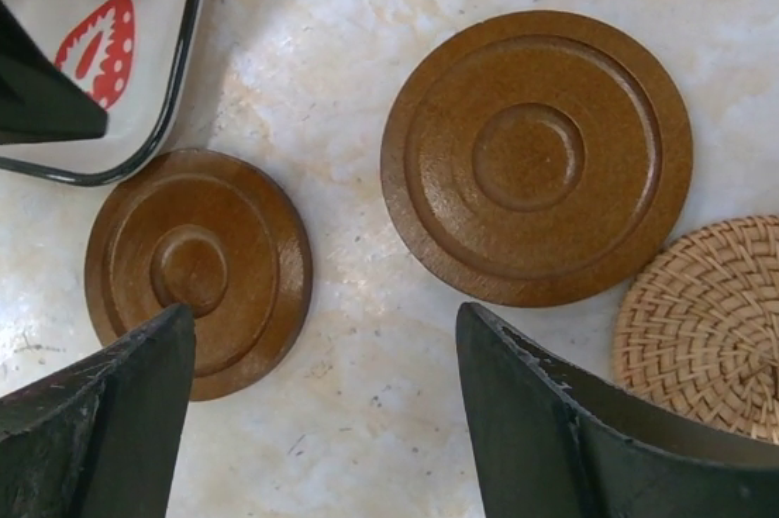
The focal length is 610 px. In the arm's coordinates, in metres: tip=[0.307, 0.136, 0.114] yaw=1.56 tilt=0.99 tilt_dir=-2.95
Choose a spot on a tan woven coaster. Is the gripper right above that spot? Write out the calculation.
Tan woven coaster: at (778, 327)
Where the gripper would land: (402, 305)
Offset right in the picture ≈ 0.130 m
Offset up in the picture ≈ -0.007 m
Picture right, in the arm's axes = (cos(yaw), sin(yaw)) = (cos(1.56), sin(1.56)) = (0.011, 1.000)
Picture up, in the arm's axes = (-sin(yaw), cos(yaw)) = (-1.000, 0.011)
Move = offset right × picture right + offset up × picture up = 0.130 × (0.011, 1.000) + (-0.007) × (-1.000, 0.011) = (0.008, 0.130) m
Target = tip + move = (0.307, 0.136) + (0.008, 0.130) = (0.315, 0.266) m
Length of the move = √(0.008² + 0.130²) = 0.130 m
Lined up (within 0.02 m)? 0.130 ≥ 0.02, so no
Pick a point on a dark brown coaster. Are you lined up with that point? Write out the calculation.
Dark brown coaster: at (537, 144)
Where the gripper would land: (402, 305)
Offset right in the picture ≈ 0.053 m
Offset up in the picture ≈ 0.061 m
Picture right, in the arm's axes = (cos(yaw), sin(yaw)) = (cos(1.56), sin(1.56)) = (0.011, 1.000)
Picture up, in the arm's axes = (-sin(yaw), cos(yaw)) = (-1.000, 0.011)
Move = offset right × picture right + offset up × picture up = 0.053 × (0.011, 1.000) + 0.061 × (-1.000, 0.011) = (-0.060, 0.054) m
Target = tip + move = (0.307, 0.136) + (-0.060, 0.054) = (0.247, 0.190) m
Length of the move = √((-0.060)² + 0.054²) = 0.081 m
Lined up (within 0.02 m)? 0.081 ≥ 0.02, so no
